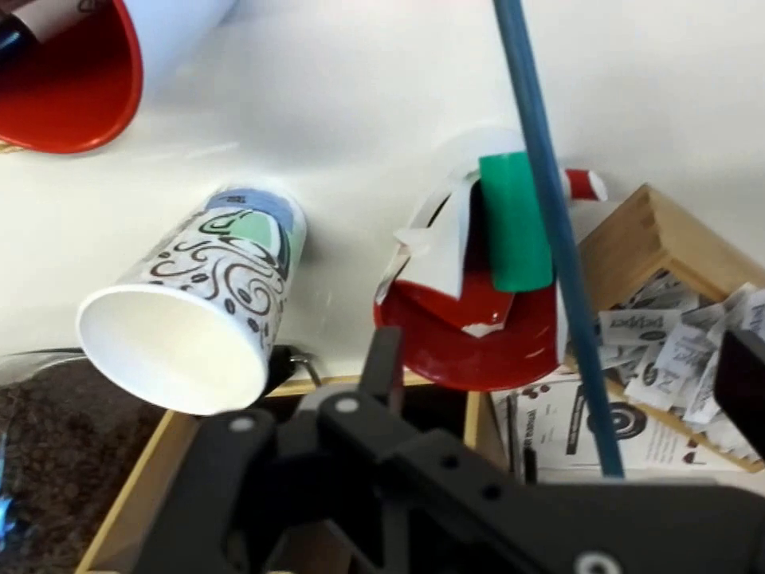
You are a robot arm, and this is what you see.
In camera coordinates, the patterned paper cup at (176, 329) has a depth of 29.9 centimetres.
